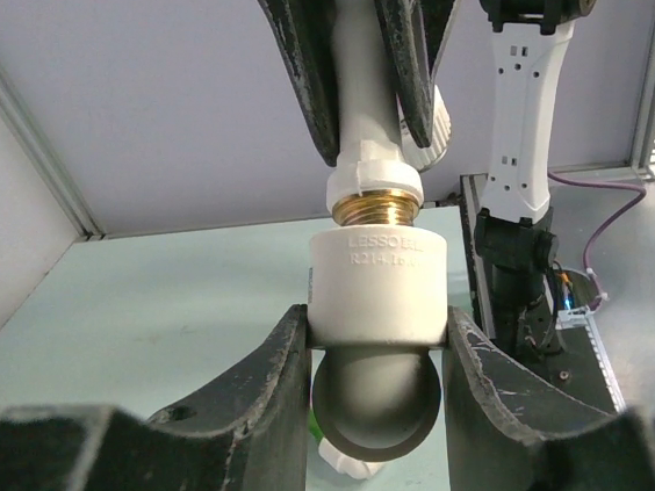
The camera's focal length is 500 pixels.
What is the distance between the spot at [553, 175] and the spot at [80, 257], measured point to point (mm)? Tell me briefly.
Estimated: 835 mm.
What is the distance between the spot at [116, 244] and the spot at [380, 295], measured point to point (mm)? Tell me briefly.
Estimated: 918 mm.
What is the distance between the spot at [201, 14] and the spot at [547, 58], measured point to point (mm)? Tell me briefly.
Estimated: 547 mm.
Give the depth of the spot at [553, 175] relative to the camera. Answer in mm. Tell me briefly.
The depth is 800 mm.
